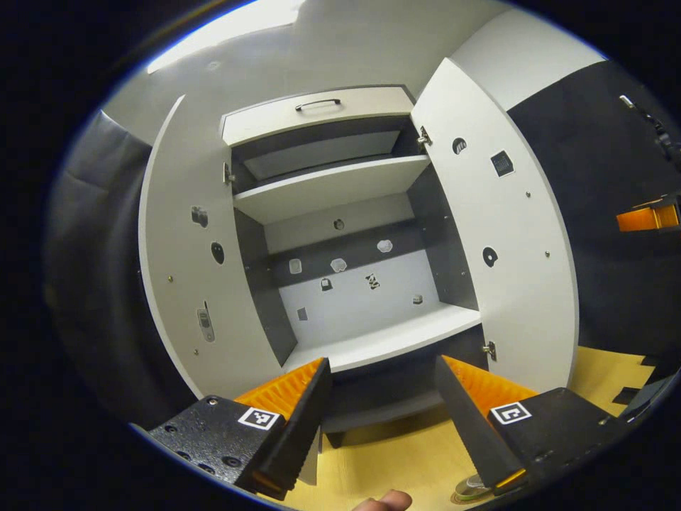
Q: Depth of the spot at (284,272) from the viewer (millimetres)?
A: 678
Q: Depth of the spot at (259,125) from the viewer (millimetres)?
A: 453
Q: Depth of the spot at (383,126) from the viewer (millimetres)?
A: 515
